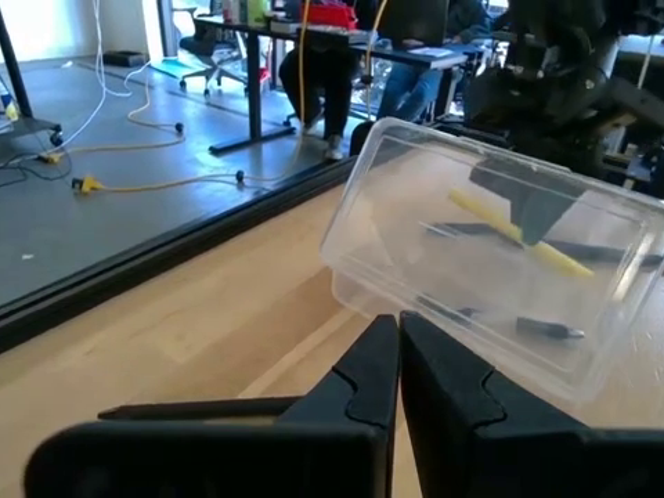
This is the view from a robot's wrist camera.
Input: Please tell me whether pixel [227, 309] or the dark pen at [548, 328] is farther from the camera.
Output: pixel [227, 309]
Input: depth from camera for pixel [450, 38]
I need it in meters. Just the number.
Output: 2.282
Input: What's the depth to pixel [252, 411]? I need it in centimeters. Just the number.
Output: 27.0
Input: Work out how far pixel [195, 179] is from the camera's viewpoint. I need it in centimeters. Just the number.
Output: 244.4
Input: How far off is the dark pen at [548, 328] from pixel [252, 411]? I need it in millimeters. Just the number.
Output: 186
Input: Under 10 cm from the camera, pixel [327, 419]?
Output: Yes.
